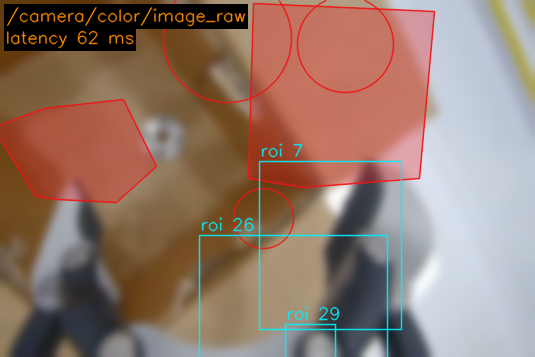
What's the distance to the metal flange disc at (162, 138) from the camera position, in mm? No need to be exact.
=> From the lens, the metal flange disc at (162, 138) is about 354 millimeters away.
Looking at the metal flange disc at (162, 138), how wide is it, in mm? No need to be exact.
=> The metal flange disc at (162, 138) is approximately 56 millimeters in width.
